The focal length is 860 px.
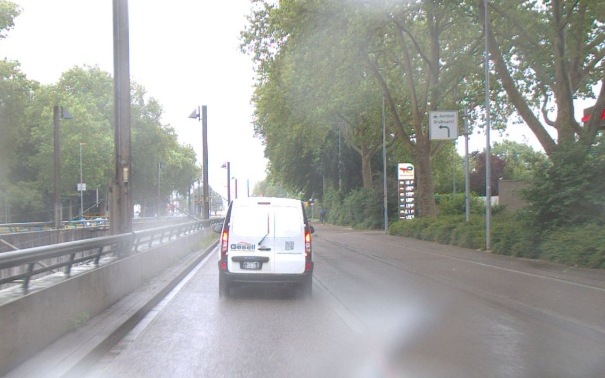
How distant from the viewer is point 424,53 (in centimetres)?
5988

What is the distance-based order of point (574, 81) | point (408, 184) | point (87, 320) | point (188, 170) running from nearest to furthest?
point (87, 320), point (188, 170), point (574, 81), point (408, 184)

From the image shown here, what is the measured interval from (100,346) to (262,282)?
6.15m

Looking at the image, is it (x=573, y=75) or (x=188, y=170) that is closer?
(x=188, y=170)

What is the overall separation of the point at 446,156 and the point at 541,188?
48.2 m

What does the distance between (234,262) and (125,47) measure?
4228 millimetres

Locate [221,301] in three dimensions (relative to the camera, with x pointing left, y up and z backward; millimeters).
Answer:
(1382, -1831, -14665)

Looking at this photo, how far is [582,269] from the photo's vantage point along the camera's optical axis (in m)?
20.1

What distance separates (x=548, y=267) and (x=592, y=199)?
3.54m

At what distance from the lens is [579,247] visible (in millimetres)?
22430

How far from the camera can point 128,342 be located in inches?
389

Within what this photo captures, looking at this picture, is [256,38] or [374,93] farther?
[374,93]

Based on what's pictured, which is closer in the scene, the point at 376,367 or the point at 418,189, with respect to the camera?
the point at 376,367

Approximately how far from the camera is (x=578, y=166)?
25.5 m

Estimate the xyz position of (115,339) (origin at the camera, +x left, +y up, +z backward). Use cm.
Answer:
(215, -164, -978)

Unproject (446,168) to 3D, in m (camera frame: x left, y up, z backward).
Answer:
(-12.58, 1.70, -76.35)

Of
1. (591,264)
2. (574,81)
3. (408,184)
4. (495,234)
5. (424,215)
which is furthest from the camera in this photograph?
(408,184)

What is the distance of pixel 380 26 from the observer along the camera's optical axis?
129 feet

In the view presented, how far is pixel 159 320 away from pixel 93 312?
4.52 ft

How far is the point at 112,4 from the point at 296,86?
178ft

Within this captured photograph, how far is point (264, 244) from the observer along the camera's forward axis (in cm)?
1497

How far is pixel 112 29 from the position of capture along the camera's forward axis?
15.4 metres

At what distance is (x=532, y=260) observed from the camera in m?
24.2
